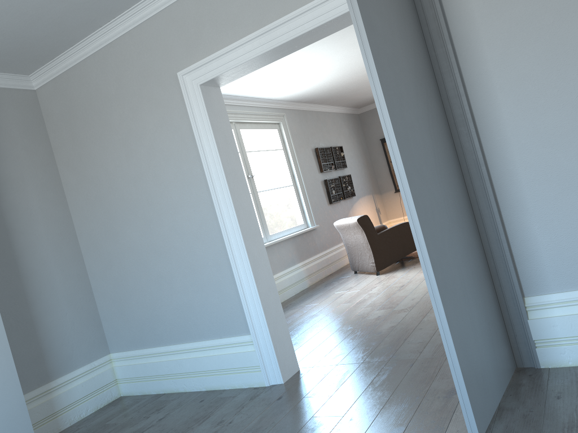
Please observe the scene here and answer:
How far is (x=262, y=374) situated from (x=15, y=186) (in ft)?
7.77

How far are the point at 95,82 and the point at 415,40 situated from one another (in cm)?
251

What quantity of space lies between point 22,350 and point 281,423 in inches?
82.1

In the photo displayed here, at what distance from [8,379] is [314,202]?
5.27 metres

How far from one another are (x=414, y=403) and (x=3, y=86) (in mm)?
3762

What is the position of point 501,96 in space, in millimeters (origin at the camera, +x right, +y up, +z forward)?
(1039, 574, 2448)

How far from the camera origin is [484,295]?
95.8 inches

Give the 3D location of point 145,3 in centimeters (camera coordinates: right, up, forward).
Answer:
(-97, 143, 339)

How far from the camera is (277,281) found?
6.46 metres

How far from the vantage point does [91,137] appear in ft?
12.9

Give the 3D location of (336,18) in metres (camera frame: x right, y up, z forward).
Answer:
(0.27, 1.09, 2.82)

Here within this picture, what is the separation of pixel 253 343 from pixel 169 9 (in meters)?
2.33

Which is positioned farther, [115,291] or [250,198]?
[115,291]

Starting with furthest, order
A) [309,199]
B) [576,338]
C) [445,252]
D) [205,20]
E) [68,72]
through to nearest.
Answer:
[309,199] > [68,72] > [205,20] > [576,338] > [445,252]

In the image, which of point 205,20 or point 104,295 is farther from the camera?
point 104,295

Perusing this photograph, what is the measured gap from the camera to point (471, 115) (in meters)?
2.50

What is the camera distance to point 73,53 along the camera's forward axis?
12.6 ft

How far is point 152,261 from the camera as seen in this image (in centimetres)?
380

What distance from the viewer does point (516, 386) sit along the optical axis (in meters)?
2.38

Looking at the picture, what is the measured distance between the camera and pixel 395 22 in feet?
7.55

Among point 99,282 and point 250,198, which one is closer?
point 250,198

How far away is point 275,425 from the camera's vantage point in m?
2.70

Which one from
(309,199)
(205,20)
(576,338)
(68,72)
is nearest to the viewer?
(576,338)
